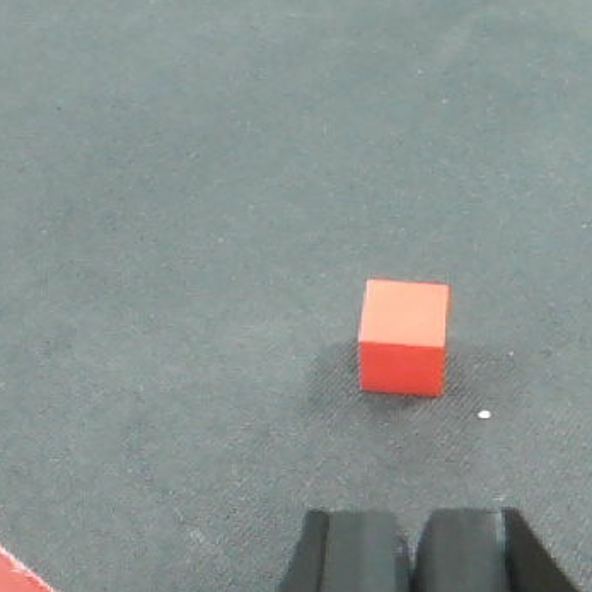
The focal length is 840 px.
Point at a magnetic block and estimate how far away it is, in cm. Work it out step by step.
Pixel: (401, 328)
Endpoints: (398, 393), (406, 282)
Span in the image = √((406 − 398)² + (393 − 282)²) = 111 px
Actual span ≈ 4.5 cm
Distance = focal length × actual span ÷ span in the image = 840 × 4.5 ÷ 111 = 34.1 cm
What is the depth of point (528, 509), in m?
0.317
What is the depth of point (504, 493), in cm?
32.1
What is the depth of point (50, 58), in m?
0.498
